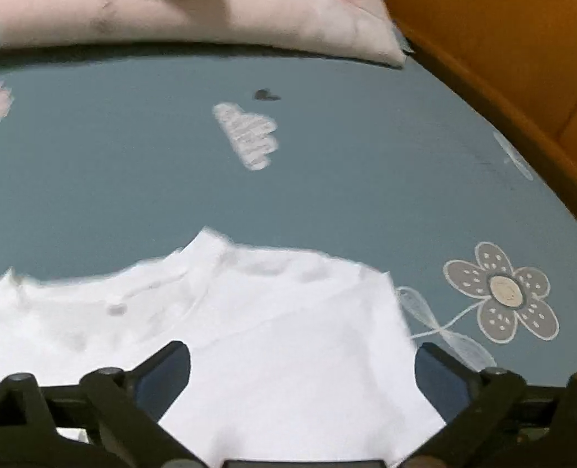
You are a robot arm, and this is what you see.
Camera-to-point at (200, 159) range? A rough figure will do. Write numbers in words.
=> Forty-four centimetres
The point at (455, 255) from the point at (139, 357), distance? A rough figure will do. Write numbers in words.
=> Thirty-five centimetres
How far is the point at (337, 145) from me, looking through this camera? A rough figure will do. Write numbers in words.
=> Fifty-three centimetres
